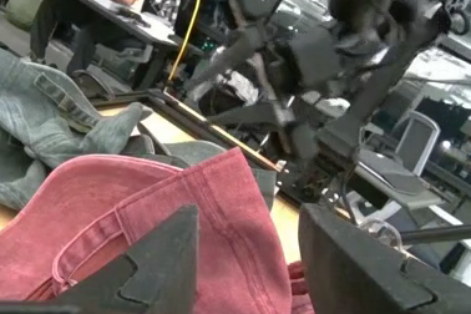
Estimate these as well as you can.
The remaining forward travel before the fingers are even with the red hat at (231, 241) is 12cm.
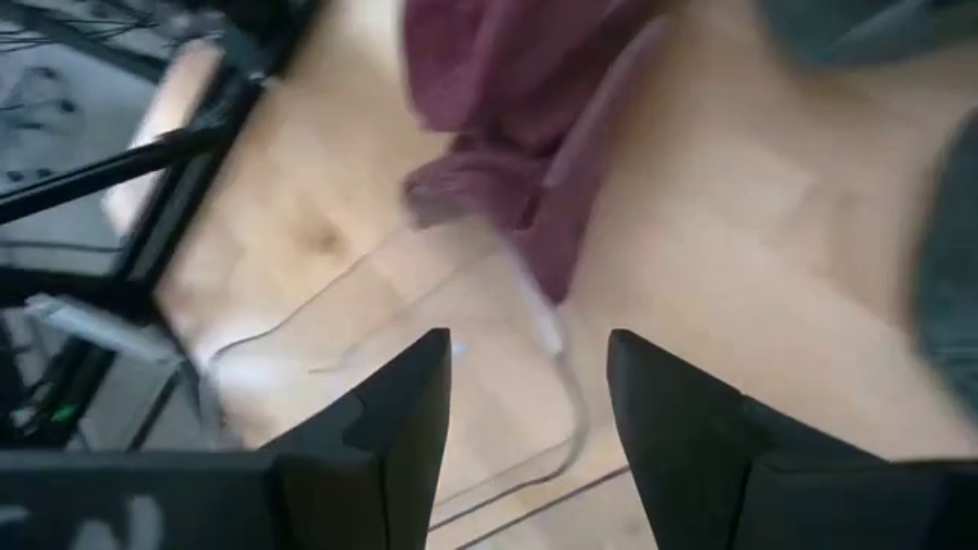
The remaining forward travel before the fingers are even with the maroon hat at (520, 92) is 19cm.
